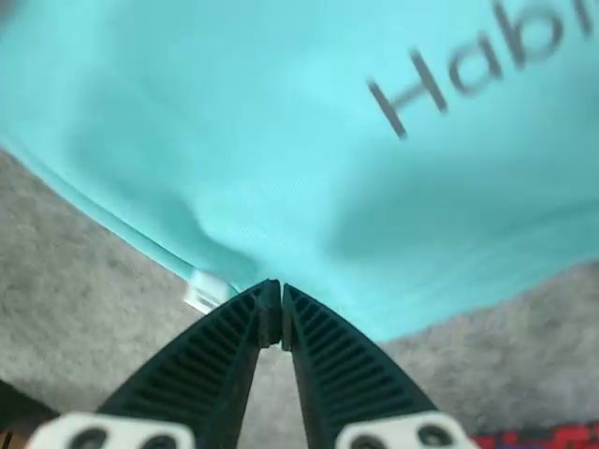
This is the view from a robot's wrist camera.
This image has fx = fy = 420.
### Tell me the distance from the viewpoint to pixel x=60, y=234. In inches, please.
That's 7.3 in.

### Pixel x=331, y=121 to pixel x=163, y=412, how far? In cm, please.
9.3 cm

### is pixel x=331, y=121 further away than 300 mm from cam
nope

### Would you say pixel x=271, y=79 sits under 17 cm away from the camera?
yep

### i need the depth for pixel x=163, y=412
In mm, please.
The depth is 80 mm.

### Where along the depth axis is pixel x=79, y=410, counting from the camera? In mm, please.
259 mm from the camera.

